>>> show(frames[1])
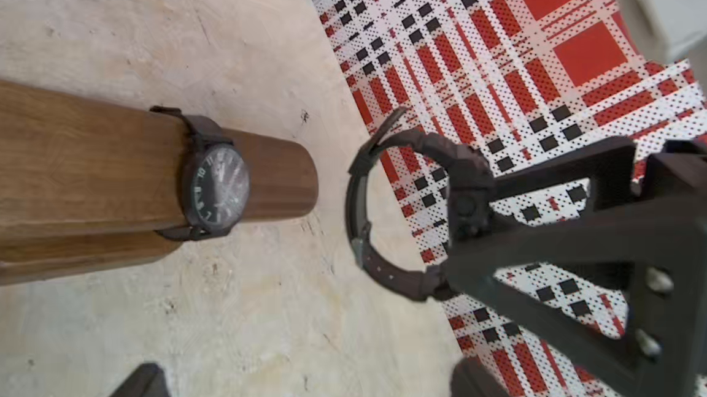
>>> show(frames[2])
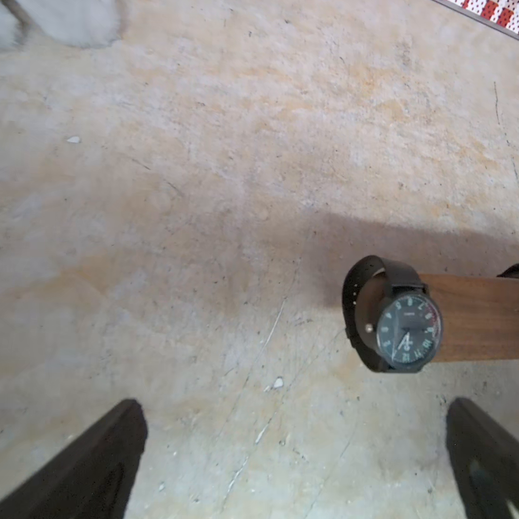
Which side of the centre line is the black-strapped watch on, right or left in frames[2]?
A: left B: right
B
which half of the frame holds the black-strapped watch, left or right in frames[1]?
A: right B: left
B
